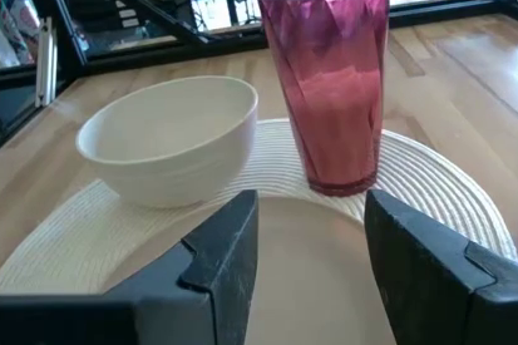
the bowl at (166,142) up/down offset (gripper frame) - 8.5 cm down.
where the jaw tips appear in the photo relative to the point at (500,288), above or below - Above.
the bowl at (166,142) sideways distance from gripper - 12.8 cm left.
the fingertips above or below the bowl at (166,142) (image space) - Below.
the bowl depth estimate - 40.5 cm.
